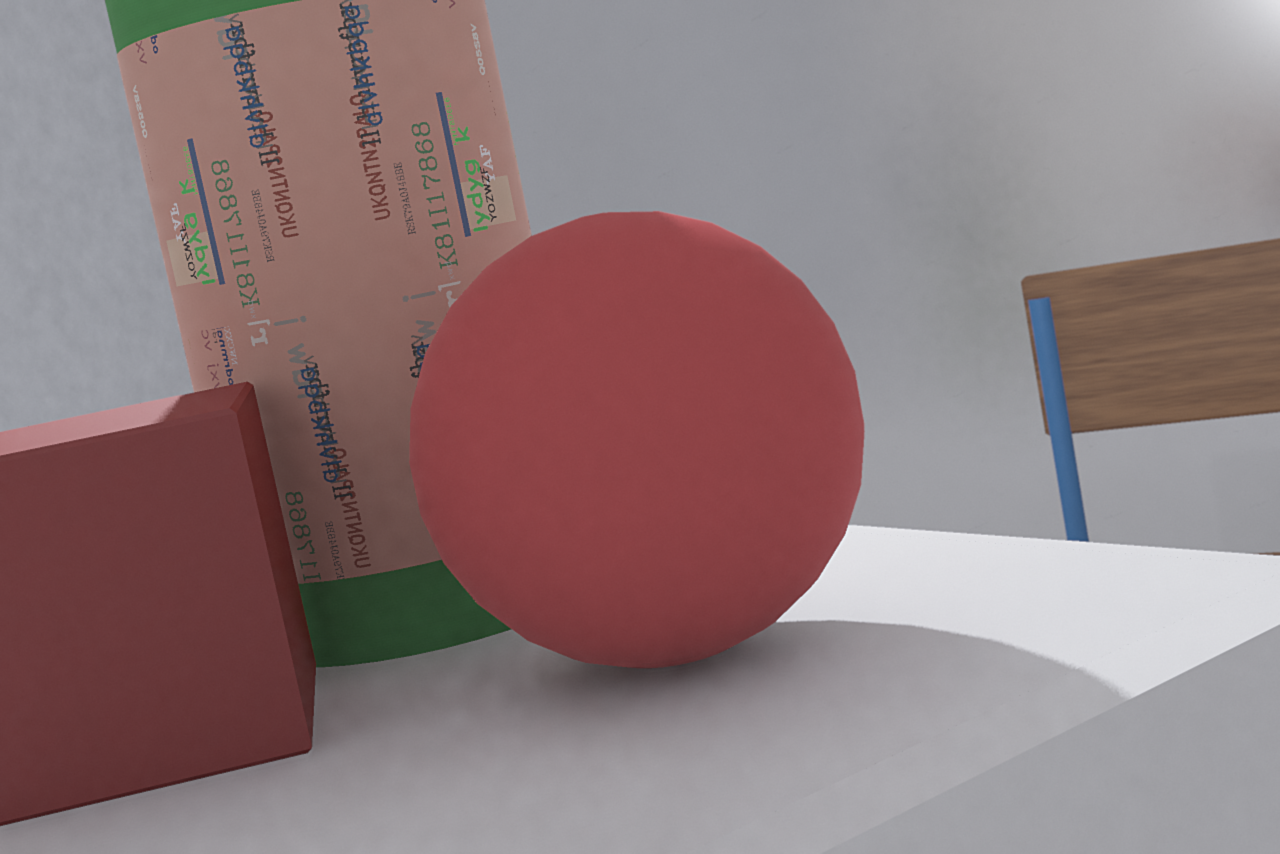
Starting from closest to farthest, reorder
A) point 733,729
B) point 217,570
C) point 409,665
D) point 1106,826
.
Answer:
1. point 1106,826
2. point 733,729
3. point 217,570
4. point 409,665

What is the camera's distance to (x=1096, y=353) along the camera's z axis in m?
2.195

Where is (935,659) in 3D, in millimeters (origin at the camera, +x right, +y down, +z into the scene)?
(40, 31, 232)

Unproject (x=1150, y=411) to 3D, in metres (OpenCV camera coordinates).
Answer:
(0.646, -0.020, 2.180)

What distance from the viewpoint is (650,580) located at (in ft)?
0.742

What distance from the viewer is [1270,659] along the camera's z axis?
0.710 feet

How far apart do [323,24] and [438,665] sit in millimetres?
105

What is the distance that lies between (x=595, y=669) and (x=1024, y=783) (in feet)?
0.279

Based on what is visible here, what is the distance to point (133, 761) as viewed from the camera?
24.0 cm

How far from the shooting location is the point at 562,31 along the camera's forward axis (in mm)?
4074

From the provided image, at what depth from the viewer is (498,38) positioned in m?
4.155

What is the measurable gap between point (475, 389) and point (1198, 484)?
3604mm

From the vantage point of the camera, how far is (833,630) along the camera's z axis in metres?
0.256

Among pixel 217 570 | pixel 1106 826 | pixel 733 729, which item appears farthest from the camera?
pixel 217 570

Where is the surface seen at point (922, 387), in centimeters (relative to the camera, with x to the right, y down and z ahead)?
(63.3, -8.8, 385.6)

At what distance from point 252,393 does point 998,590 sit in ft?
0.402

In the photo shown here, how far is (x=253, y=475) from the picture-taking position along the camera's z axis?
24.5 centimetres

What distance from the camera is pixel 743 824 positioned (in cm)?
18.7

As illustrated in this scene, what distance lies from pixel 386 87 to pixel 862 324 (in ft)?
11.982

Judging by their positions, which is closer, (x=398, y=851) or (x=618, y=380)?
(x=398, y=851)

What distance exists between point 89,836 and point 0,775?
0.065 feet

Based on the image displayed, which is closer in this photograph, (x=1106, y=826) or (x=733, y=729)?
(x=1106, y=826)
